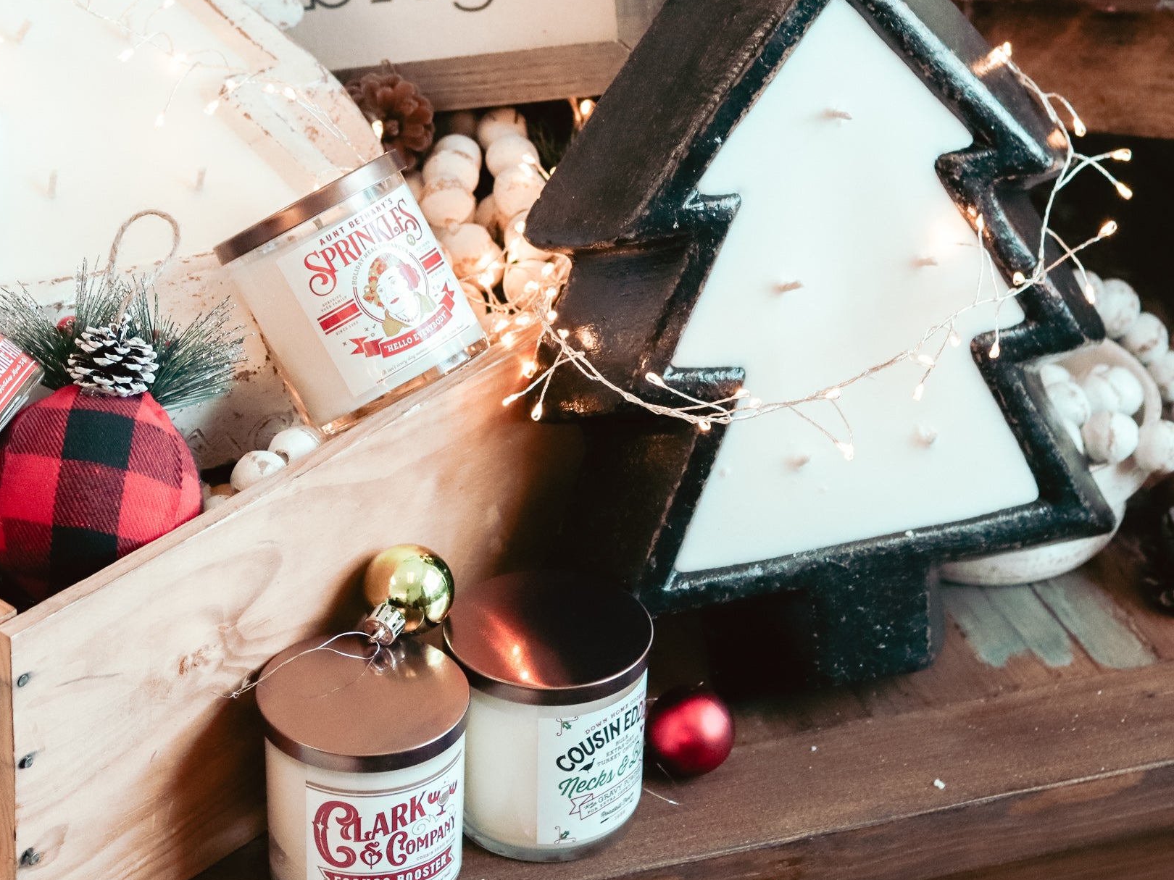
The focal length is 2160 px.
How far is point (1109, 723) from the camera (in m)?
0.993
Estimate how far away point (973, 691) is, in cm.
101.3
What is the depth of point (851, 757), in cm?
97.3
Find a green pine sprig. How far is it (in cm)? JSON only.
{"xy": [109, 306], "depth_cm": 93.4}
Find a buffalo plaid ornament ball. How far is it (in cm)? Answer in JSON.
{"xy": [82, 484], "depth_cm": 85.5}
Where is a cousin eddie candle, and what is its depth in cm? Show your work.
Position in the image: (552, 712)
Edge pixels: (552, 572), (552, 860)
Size in pixels = 860 − 572 = 288 px
Real size ≈ 12.1 cm
Depth = focal length × real size ÷ size in pixels = 2160 × 12.1 ÷ 288 = 90.8 cm
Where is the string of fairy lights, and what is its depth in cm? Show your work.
Position in the image: (910, 354)
Edge pixels: (532, 416), (1128, 190)
Size in pixels = √((1128 − 532)² + (416 − 190)²) = 637 px
Real size ≈ 27.9 cm
Depth = focal length × real size ÷ size in pixels = 2160 × 27.9 ÷ 637 = 94.6 cm
